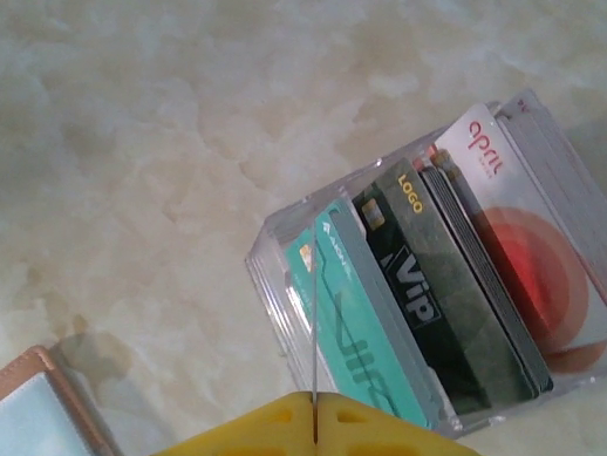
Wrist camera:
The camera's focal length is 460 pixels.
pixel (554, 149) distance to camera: 14.8 cm.
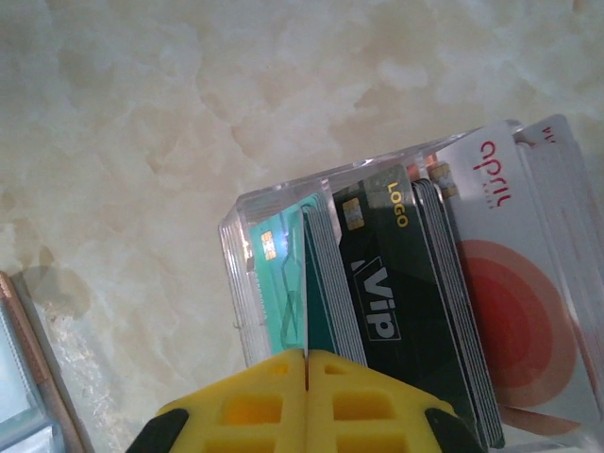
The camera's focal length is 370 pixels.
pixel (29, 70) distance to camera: 19.5 cm.
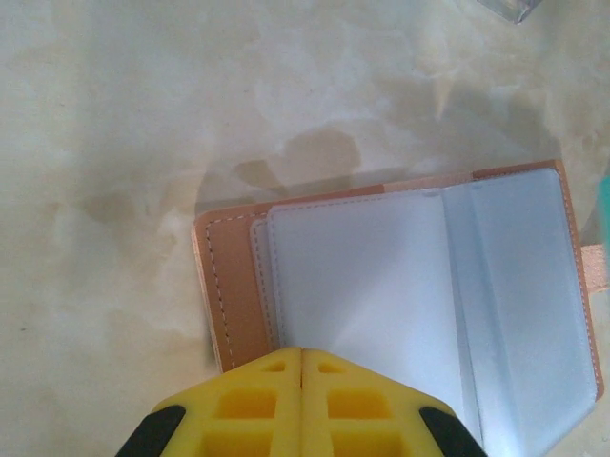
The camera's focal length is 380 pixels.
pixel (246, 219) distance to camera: 9.6 cm.
